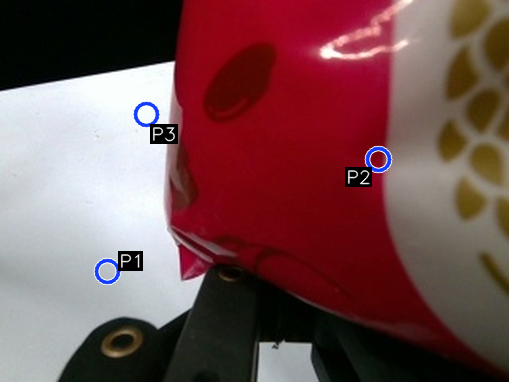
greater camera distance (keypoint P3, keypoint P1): keypoint P3
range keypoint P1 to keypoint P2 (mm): 173
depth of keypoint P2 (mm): 48
